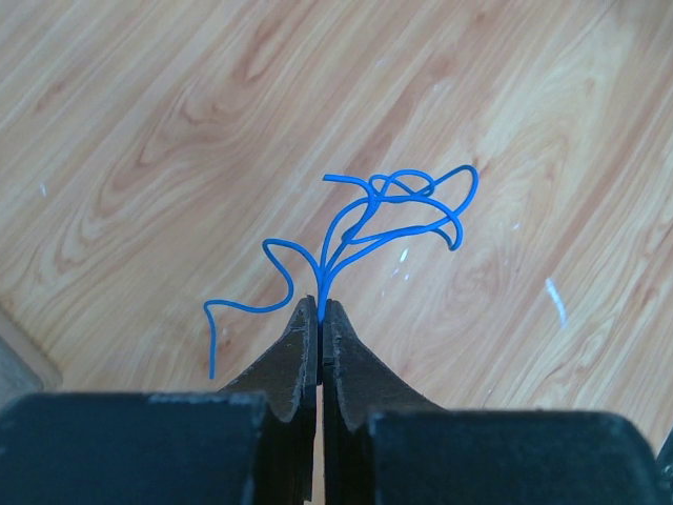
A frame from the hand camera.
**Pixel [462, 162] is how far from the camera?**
30.1 cm from the camera.

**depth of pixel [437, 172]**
Roughly 29.8 cm from the viewpoint.

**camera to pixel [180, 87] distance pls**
I'd estimate 28.0 cm.

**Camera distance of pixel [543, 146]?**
That's 31.1 cm.

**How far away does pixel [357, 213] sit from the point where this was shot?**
It's 28.7 cm away.

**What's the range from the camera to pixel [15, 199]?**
25.8 cm, roughly.

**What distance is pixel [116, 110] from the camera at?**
Pixel [116, 110] sits about 27.2 cm away.

